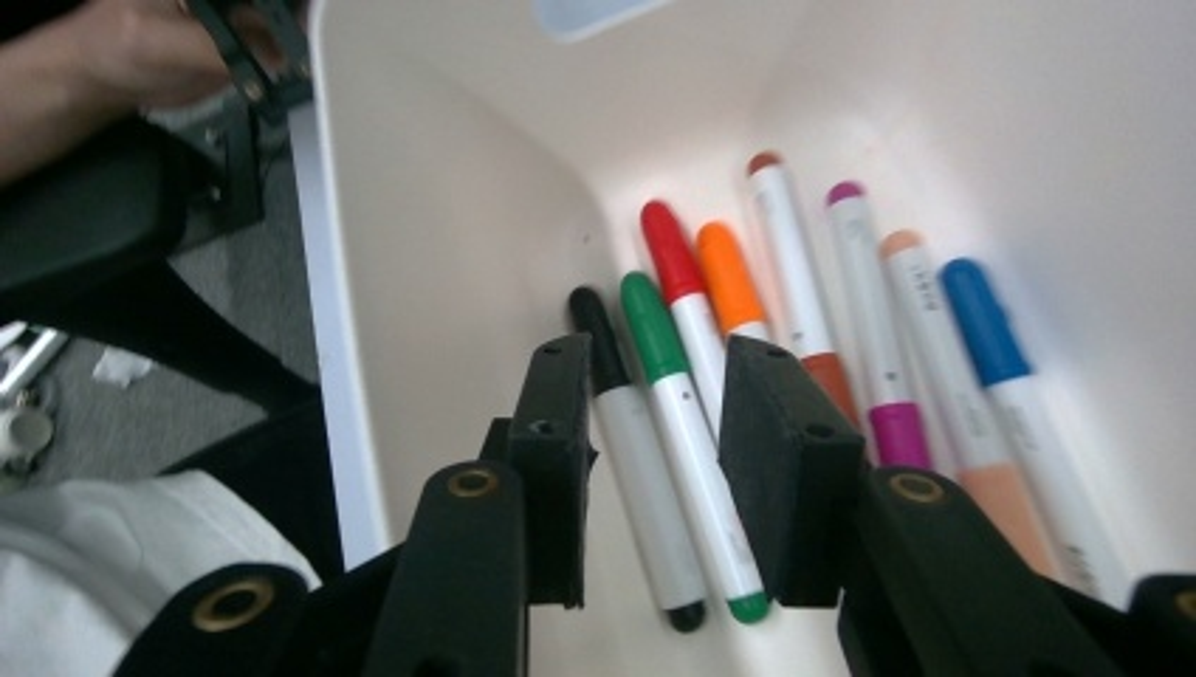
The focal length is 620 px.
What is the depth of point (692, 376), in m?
0.232
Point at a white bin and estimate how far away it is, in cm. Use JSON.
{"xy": [1002, 111], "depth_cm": 19.2}
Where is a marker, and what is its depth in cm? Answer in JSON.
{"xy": [709, 500], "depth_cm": 22.3}
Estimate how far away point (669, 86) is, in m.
0.226
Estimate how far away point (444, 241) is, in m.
0.172
